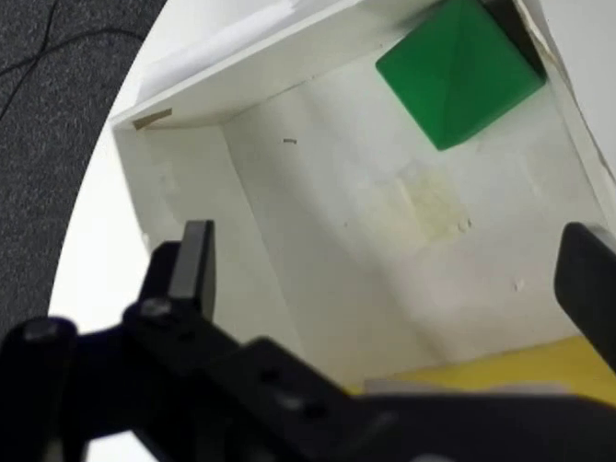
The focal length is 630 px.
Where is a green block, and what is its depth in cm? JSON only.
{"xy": [459, 75], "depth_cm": 26.3}
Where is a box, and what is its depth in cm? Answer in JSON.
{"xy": [389, 236], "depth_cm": 33.6}
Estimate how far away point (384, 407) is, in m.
0.084
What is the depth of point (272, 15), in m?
0.243
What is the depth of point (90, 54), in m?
1.365
